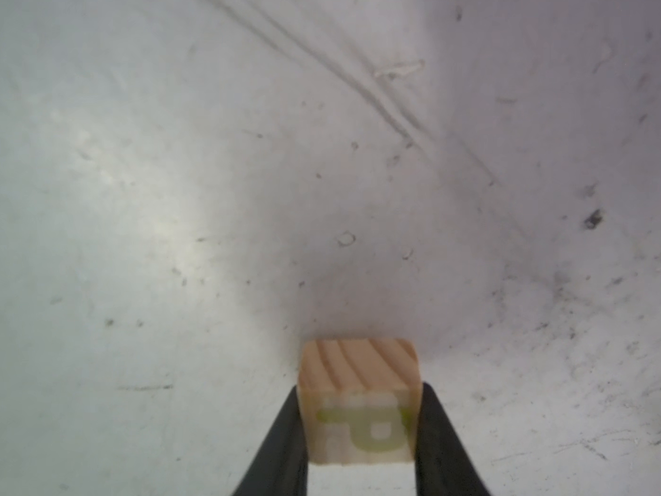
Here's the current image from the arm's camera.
Measure the width of the block at pixel (359, 381) from the image. (Unit: m)
The true width of the block at pixel (359, 381) is 0.029 m.
